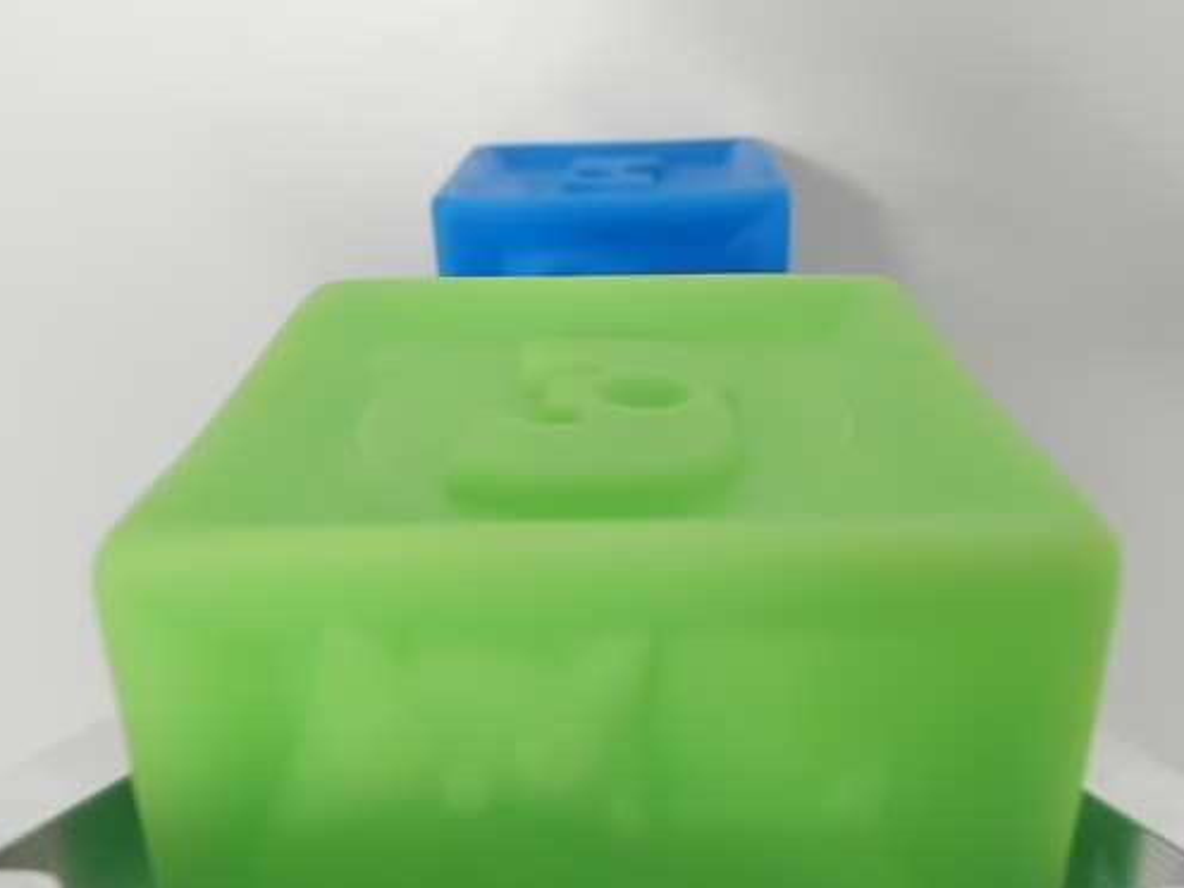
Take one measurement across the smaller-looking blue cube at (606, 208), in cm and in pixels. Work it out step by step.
Real size: about 5.4 cm
Opposite edges: (432, 212), (790, 204)
Size in the image = sqrt((790 - 432)^2 + (212 - 204)^2) = 358 px
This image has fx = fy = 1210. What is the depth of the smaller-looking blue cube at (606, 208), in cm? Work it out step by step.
Depth = focal length * real size / size in the image = 1210 * 5.4 / 358 = 18.3 cm
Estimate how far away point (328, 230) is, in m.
0.232
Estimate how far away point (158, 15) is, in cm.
22.1
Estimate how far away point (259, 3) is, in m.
0.221
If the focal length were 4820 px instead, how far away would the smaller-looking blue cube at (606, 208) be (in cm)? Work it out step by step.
Depth = focal length * real size / size in the image = 4820 * 5.4 / 358 = 72.7 cm
